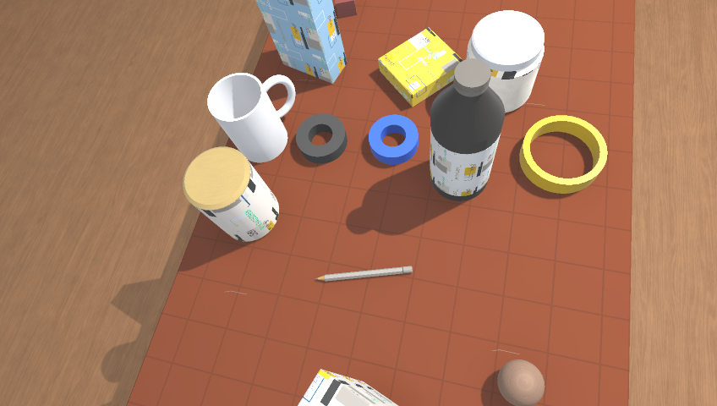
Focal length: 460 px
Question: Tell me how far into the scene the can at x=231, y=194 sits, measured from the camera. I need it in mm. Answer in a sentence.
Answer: Seen from the camera, the can at x=231, y=194 lies at a depth of 466 mm.

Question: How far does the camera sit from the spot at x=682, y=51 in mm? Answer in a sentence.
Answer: By my estimate, the spot at x=682, y=51 is 1605 mm from the camera.

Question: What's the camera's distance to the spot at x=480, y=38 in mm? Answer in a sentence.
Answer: The estimated depth of the spot at x=480, y=38 from the camera is 517 mm.

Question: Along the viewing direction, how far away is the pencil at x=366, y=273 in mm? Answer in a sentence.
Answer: By my estimate, the pencil at x=366, y=273 is 519 mm from the camera.

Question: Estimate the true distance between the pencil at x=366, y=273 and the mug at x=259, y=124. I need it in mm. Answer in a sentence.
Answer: The direct distance between the pencil at x=366, y=273 and the mug at x=259, y=124 works out to 214 mm.

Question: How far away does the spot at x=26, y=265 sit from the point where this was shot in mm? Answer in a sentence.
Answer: The spot at x=26, y=265 is at a depth of 1638 mm.

